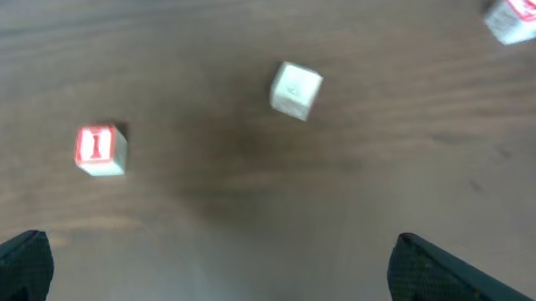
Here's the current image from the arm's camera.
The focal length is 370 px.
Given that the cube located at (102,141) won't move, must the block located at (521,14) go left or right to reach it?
Left.

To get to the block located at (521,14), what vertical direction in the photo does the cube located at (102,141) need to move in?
Up.

